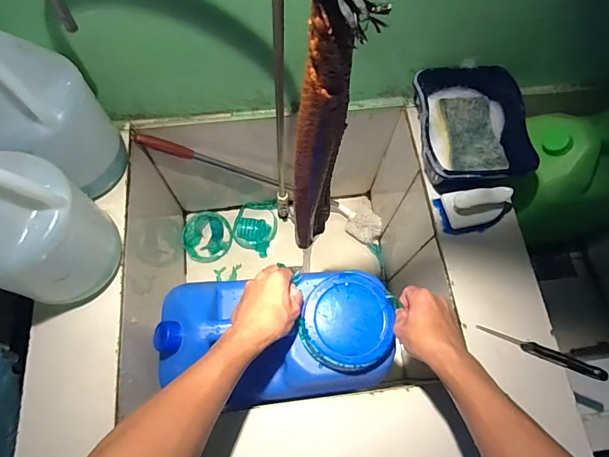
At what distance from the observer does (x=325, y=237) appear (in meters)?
1.020

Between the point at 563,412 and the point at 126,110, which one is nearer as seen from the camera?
the point at 563,412

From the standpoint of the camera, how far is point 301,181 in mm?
460

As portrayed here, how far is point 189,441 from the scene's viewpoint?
343 millimetres

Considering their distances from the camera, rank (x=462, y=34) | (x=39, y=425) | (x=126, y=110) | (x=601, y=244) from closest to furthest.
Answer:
1. (x=39, y=425)
2. (x=462, y=34)
3. (x=126, y=110)
4. (x=601, y=244)

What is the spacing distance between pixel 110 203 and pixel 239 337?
1.143ft

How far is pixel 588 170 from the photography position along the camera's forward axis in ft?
2.131

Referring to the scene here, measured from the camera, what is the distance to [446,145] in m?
0.654

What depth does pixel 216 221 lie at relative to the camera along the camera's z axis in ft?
3.324

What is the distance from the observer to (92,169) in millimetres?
573

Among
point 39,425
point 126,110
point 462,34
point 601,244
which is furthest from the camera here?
point 601,244

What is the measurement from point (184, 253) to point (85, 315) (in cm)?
42.7

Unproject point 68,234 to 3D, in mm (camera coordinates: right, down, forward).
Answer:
(-271, 7, 456)

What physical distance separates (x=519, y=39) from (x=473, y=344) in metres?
0.495

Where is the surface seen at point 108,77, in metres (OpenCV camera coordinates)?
(-0.309, -0.238, 0.627)

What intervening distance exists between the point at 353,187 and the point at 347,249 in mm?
167

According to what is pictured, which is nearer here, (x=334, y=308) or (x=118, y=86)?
(x=334, y=308)

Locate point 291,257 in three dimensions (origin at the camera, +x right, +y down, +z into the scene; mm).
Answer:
(-32, 72, 1005)

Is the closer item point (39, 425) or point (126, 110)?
point (39, 425)

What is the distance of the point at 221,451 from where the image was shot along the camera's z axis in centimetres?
51.2

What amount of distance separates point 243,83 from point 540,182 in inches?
20.65

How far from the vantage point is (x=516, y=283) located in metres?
0.618

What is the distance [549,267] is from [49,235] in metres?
1.104
